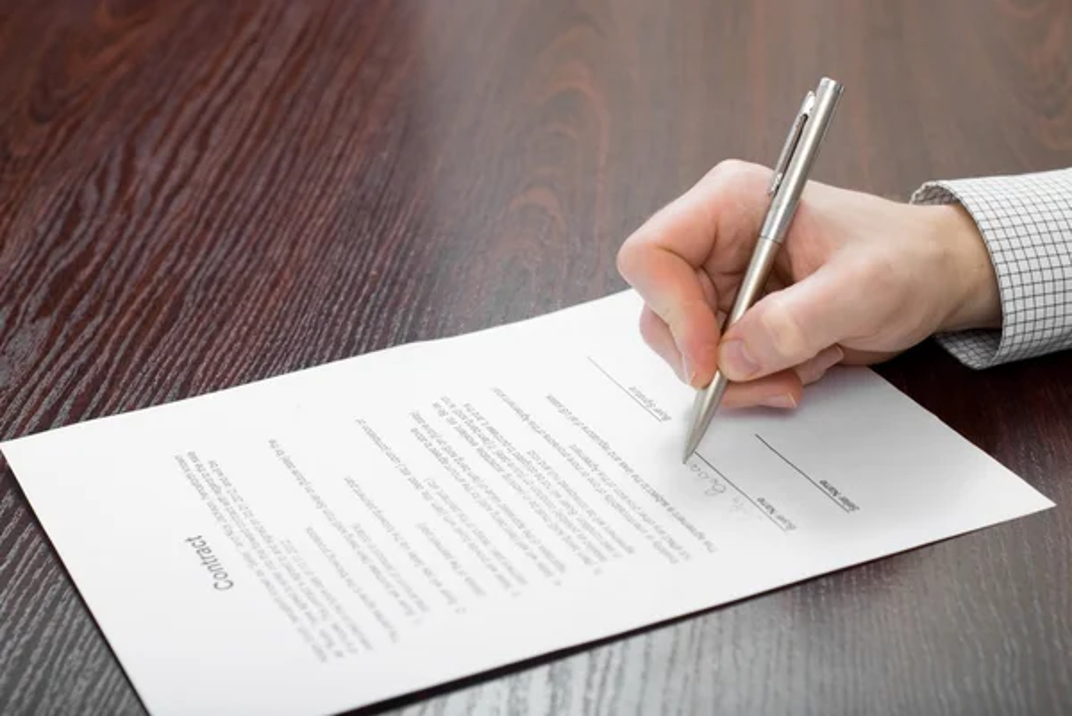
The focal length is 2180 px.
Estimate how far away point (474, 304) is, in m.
0.758
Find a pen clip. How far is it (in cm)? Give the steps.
Location: (792, 143)
Edges: (769, 195), (812, 93)
Span in pixels = √((812 - 769)² + (195 - 93)²) = 111 px
Real span ≈ 3.5 cm
Distance from the camera = focal length × real span / span in pixels = 2180 × 3.5 / 111 = 68.7 cm
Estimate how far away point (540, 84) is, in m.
0.933
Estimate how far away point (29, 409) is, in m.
0.693
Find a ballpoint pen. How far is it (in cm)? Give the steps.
Location: (772, 227)
Edges: (686, 459), (826, 77)
Span in pixels = √((826 - 686)² + (459 - 77)²) = 407 px
Real span ≈ 12.8 cm
Distance from the camera = focal length × real span / span in pixels = 2180 × 12.8 / 407 = 68.6 cm
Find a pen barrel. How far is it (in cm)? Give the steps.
Location: (801, 161)
Edges: (770, 238), (833, 81)
Span in pixels = √((833 - 770)² + (238 - 81)²) = 169 px
Real span ≈ 5.3 cm
Distance from the camera = focal length × real span / span in pixels = 2180 × 5.3 / 169 = 68.4 cm
